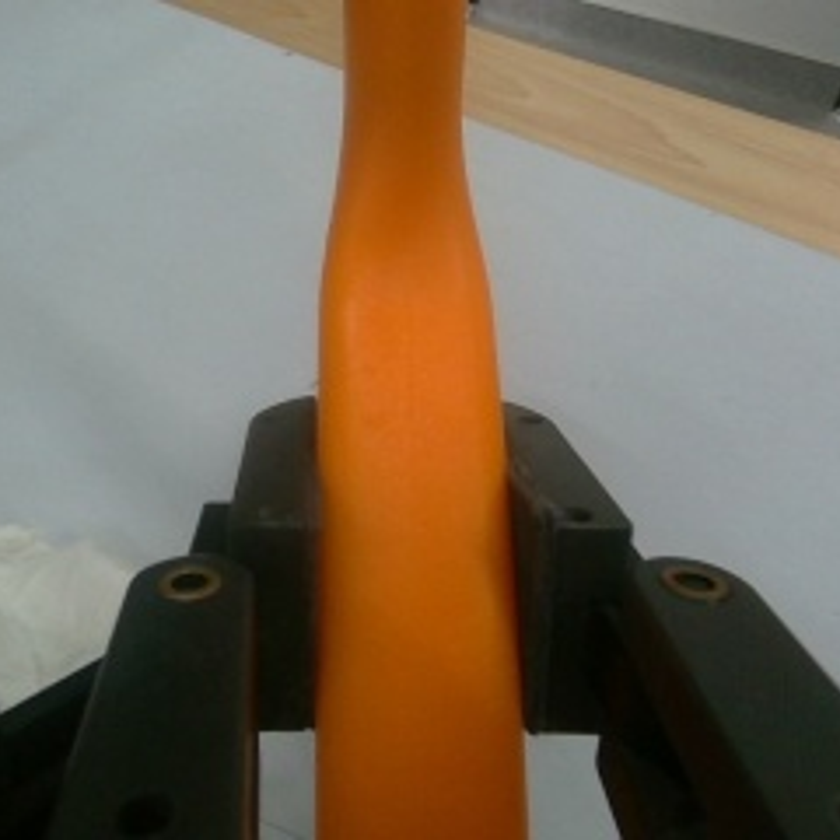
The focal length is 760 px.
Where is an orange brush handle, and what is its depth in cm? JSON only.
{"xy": [418, 666], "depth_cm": 7.8}
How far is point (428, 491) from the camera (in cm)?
8.5
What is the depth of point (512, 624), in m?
0.08
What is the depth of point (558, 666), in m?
0.08
